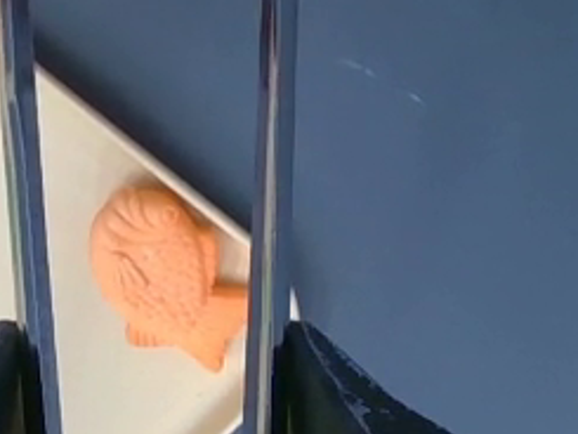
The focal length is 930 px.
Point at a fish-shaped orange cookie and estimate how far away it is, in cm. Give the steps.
Location: (154, 253)
Endpoints: (116, 309), (218, 254)
Apparent span = √((218 - 116)² + (309 - 254)²) = 116 px
True span ≈ 3.4 cm
Distance = focal length × true span / apparent span = 930 × 3.4 / 116 = 27.3 cm
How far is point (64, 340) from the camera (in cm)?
29.7
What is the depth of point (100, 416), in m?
0.305
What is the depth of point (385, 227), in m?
0.279
